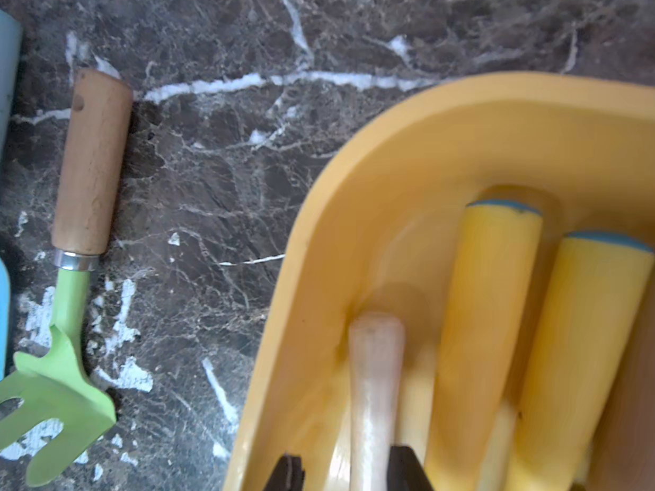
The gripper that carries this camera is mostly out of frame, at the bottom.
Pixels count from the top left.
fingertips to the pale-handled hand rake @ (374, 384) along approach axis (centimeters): 4
